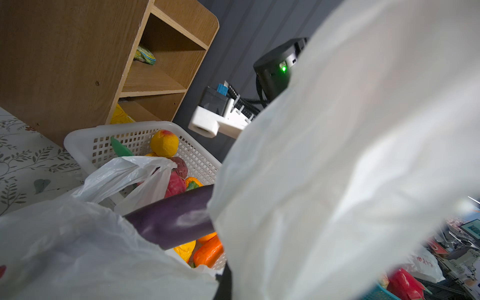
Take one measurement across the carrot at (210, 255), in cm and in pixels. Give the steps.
Actual span ≈ 3.6 cm
Edge pixels: (202, 246), (215, 261)
Span in the image = √((215 − 202)² + (261 − 246)²) = 20 px
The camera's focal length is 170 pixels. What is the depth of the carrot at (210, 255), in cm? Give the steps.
Depth = focal length × actual span / span in the image = 170 × 3.6 / 20 = 30.6 cm
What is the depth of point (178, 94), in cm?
59.9
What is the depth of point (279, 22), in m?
0.541
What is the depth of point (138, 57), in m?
0.485
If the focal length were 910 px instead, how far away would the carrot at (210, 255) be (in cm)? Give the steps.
Depth = focal length × actual span / span in the image = 910 × 3.6 / 20 = 163.8 cm
